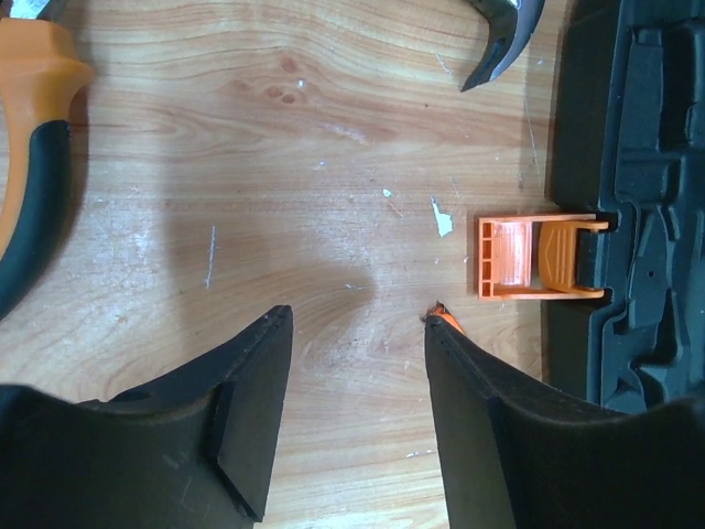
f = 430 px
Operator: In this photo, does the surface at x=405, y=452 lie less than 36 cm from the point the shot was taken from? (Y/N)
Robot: Y.
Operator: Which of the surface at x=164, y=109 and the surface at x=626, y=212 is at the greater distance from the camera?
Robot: The surface at x=626, y=212.
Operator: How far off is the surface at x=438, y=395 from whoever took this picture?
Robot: Roughly 12 cm.
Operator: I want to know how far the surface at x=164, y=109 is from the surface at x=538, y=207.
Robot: Roughly 16 cm.
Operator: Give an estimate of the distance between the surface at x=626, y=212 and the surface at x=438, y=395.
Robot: Roughly 11 cm.
